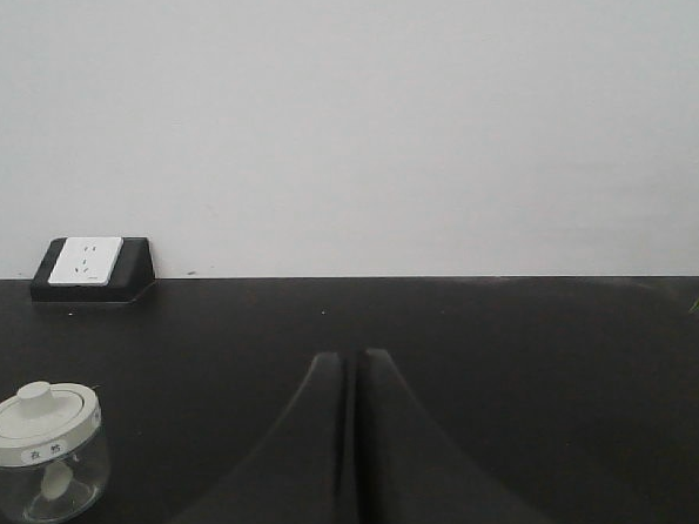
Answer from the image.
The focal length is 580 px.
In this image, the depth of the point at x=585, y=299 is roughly 0.776 meters.
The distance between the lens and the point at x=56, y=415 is 0.427 meters.
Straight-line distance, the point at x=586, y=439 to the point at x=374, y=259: 0.428 meters.
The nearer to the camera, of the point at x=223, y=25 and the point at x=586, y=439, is the point at x=586, y=439.
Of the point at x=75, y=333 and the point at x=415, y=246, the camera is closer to the point at x=75, y=333.
